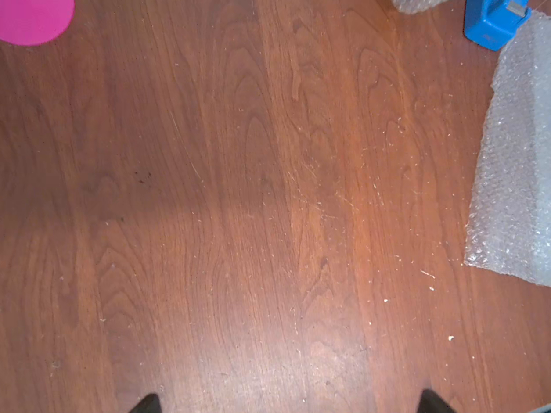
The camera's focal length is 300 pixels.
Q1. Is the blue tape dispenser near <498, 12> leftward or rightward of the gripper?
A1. Right

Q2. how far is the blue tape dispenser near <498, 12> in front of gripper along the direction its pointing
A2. 311 mm

